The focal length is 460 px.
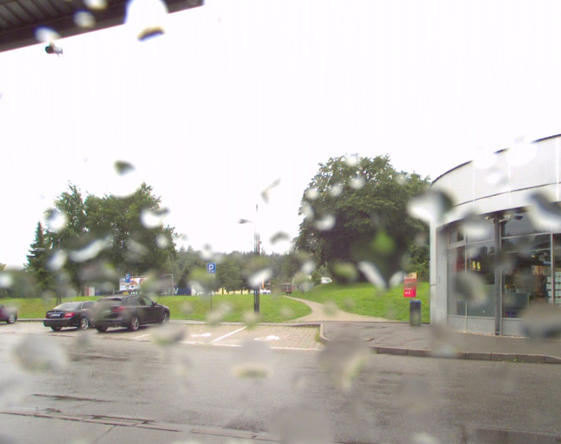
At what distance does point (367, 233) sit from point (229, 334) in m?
30.9

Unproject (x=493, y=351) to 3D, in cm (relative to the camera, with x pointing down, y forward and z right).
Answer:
(278, 968, 464)

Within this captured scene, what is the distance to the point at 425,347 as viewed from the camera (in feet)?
34.3

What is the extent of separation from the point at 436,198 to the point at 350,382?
1135cm

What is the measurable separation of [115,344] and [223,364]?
20.4ft

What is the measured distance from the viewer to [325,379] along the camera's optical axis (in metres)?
7.58

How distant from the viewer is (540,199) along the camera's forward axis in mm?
12726

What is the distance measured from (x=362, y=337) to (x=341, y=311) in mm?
11427

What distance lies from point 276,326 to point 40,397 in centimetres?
1347

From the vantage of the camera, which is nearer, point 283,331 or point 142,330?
point 283,331

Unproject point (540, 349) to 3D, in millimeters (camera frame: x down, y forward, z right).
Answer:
(2761, 9746, 5712)

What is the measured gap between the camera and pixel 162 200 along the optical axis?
187 ft

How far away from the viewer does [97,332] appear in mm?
19941

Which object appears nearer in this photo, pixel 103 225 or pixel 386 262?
pixel 386 262

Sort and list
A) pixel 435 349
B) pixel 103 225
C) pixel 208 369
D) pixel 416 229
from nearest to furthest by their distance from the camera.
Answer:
pixel 208 369 < pixel 435 349 < pixel 416 229 < pixel 103 225

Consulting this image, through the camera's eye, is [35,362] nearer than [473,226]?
Yes

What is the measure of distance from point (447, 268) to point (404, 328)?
2.78 meters

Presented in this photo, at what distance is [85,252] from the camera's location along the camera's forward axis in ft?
185

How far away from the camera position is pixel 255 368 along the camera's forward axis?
29.4 feet

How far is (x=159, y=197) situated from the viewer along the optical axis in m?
56.1

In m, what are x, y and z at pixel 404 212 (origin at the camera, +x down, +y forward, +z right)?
(-0.77, 45.19, 12.05)

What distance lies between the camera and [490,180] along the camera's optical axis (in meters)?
14.1

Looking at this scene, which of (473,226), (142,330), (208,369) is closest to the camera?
(208,369)
